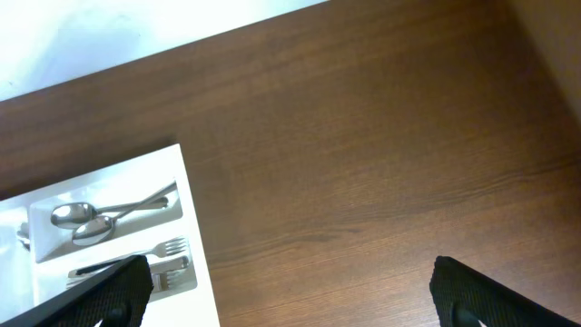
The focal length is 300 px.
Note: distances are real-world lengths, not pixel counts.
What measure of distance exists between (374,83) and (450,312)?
475 millimetres

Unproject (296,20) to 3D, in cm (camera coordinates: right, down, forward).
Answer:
(1.6, -26.9, 55.7)

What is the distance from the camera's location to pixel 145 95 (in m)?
0.547

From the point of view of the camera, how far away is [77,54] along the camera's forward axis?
0.522m

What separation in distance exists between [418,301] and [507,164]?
25.2 centimetres

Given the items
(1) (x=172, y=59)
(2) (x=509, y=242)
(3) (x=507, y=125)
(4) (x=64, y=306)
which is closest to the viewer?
(4) (x=64, y=306)

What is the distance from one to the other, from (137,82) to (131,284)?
56.2cm

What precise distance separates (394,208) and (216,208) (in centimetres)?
28.3

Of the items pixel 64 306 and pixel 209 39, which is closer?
pixel 64 306

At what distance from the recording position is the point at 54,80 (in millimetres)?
564

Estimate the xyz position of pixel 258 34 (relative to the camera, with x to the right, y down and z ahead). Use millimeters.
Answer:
(-56, -244, 558)

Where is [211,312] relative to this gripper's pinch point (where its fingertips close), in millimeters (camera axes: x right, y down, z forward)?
(-104, 169, 301)

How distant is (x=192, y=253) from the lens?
1.371 feet

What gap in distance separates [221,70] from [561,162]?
0.577m

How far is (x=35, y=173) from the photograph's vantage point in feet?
1.735

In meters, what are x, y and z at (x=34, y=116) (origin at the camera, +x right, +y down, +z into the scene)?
(-0.485, -0.088, 0.559)

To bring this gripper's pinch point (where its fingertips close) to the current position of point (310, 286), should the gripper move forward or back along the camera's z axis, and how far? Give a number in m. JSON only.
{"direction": "forward", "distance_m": 0.344}

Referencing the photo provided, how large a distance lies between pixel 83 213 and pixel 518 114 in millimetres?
731

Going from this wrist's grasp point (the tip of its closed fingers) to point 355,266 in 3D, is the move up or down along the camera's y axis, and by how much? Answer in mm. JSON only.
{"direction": "down", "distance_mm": 121}

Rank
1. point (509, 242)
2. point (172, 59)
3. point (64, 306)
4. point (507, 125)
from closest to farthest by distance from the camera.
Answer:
point (64, 306), point (509, 242), point (507, 125), point (172, 59)

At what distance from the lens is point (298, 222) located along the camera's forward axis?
46.4cm

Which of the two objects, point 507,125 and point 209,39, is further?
point 209,39

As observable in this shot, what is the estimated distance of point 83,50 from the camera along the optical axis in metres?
0.517

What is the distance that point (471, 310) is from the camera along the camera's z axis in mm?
76

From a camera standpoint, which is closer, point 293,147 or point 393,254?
point 393,254

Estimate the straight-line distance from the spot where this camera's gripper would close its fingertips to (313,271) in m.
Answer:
0.374

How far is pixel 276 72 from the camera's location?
0.533m
